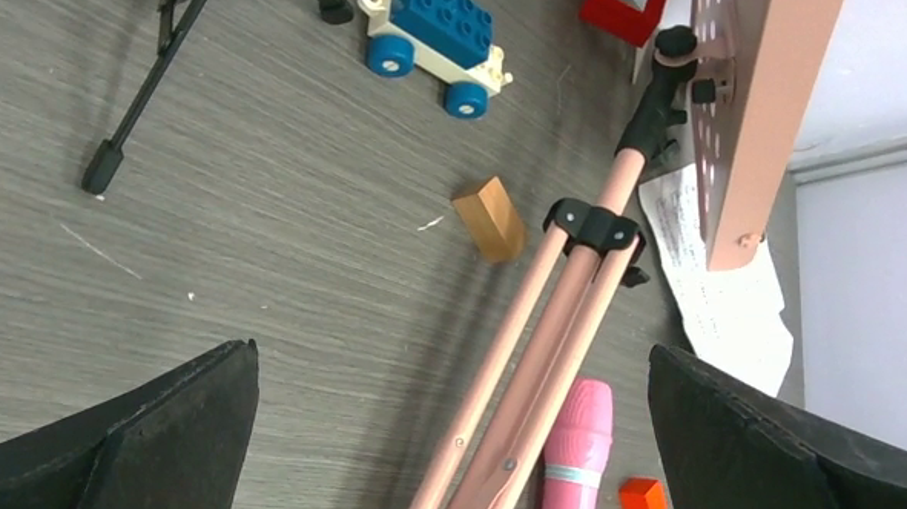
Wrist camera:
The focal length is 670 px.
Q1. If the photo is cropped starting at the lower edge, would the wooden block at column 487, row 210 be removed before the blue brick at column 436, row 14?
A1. yes

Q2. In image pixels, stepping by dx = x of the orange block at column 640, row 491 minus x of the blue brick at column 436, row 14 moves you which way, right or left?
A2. right

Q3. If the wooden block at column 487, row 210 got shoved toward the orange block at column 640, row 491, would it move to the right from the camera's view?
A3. yes

